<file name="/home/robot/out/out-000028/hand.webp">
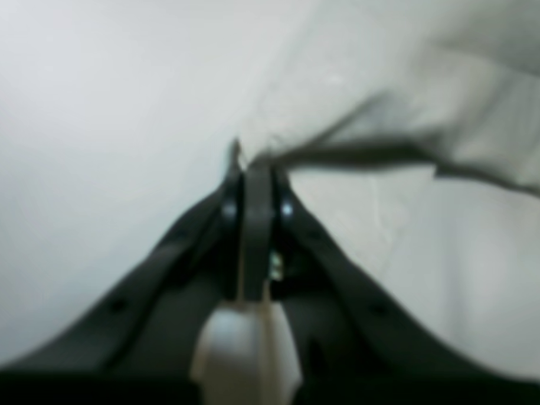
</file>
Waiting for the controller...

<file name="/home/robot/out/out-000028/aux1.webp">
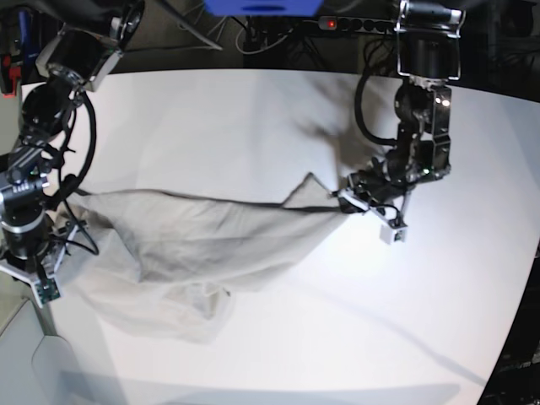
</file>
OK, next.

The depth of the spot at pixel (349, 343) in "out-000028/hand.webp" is 6 centimeters.
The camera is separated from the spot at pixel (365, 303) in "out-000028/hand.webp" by 7 centimeters.
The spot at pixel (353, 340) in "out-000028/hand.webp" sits 6 centimeters from the camera.
